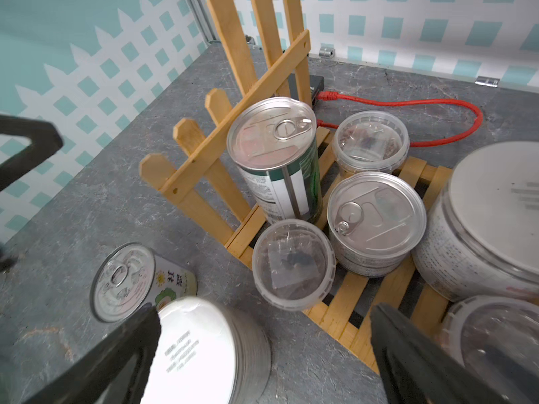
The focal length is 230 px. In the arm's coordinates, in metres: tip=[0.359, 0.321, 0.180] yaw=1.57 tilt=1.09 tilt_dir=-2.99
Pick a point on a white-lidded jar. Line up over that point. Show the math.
White-lidded jar: at (370, 143)
Spot straight below the gripper: (308, 347)
Offset right in the picture ~ 0.087 m
Offset up in the picture ~ 0.160 m
Picture right, in the arm's axes = (cos(yaw), sin(yaw)) = (cos(1.57), sin(1.57)) = (0.001, 1.000)
Picture up, in the arm's axes = (-sin(yaw), cos(yaw)) = (-1.000, 0.001)
Move = offset right * picture right + offset up * picture up = 0.087 * (0.001, 1.000) + 0.160 * (-1.000, 0.001) = (-0.160, 0.087) m
New position = tip + move = (0.359, 0.321) + (-0.160, 0.087) = (0.199, 0.408) m
Length of the move = sqrt((-0.160)**2 + 0.087**2) = 0.182 m
Already lined up (within 0.02 m)? 0.182 >= 0.02, so no
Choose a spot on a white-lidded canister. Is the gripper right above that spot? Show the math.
White-lidded canister: at (505, 243)
Spot straight below the gripper: (308, 347)
Offset right in the picture ~ 0.125 m
Offset up in the picture ~ 0.040 m
Picture right, in the arm's axes = (cos(yaw), sin(yaw)) = (cos(1.57), sin(1.57)) = (0.001, 1.000)
Picture up, in the arm's axes = (-sin(yaw), cos(yaw)) = (-1.000, 0.001)
Move = offset right * picture right + offset up * picture up = 0.125 * (0.001, 1.000) + 0.040 * (-1.000, 0.001) = (-0.040, 0.125) m
New position = tip + move = (0.359, 0.321) + (-0.040, 0.125) = (0.319, 0.446) m
Length of the move = sqrt((-0.040)**2 + 0.125**2) = 0.131 m
Lined up (within 0.02 m)? 0.131 >= 0.02, so no
